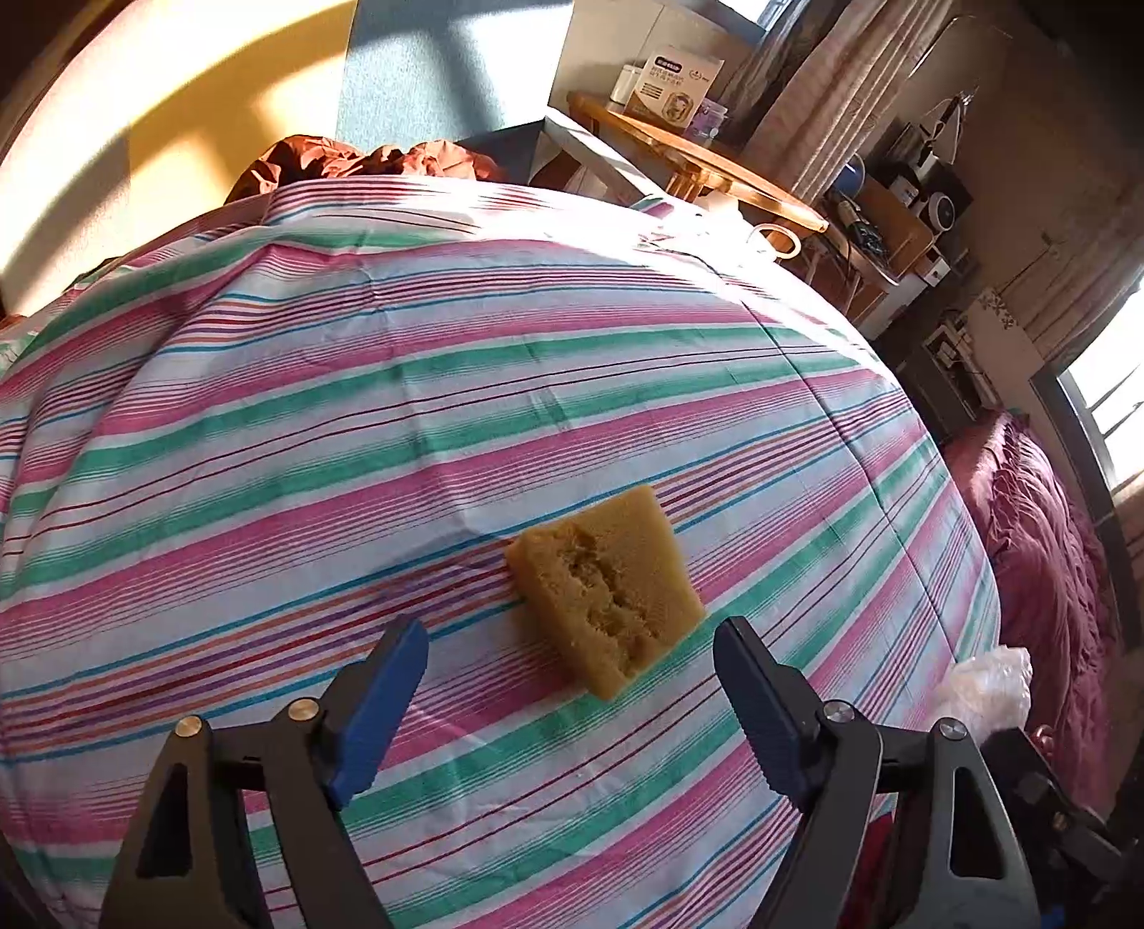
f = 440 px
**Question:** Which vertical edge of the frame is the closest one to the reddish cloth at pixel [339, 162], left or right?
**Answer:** Left.

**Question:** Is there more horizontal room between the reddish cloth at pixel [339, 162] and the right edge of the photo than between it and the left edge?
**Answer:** Yes.

